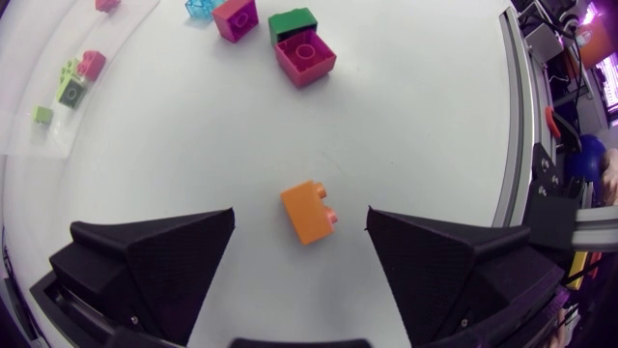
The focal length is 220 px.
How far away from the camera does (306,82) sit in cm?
15.5

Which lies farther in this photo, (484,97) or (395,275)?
(484,97)

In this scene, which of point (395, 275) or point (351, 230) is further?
point (351, 230)

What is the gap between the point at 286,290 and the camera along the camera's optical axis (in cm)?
13.6

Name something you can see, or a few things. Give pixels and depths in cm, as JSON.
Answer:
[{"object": "orange brick", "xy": [309, 212], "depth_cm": 11.5}]

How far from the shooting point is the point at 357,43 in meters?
0.17

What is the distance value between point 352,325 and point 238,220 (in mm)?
122

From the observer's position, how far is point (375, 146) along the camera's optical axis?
0.502ft

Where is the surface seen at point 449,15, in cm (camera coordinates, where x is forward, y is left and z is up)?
(18.2, -18.7, 17.7)

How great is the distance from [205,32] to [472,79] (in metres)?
0.27

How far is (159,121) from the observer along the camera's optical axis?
152 mm

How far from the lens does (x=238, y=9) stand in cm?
13.6

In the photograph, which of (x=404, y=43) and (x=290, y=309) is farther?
(x=404, y=43)

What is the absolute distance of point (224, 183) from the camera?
0.479ft

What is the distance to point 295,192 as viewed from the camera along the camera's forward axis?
116mm

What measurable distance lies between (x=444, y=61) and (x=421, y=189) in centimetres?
13.3

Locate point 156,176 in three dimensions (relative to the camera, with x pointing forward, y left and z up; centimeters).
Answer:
(14.5, 11.2, -1.5)

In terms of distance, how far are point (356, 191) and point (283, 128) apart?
0.224 feet
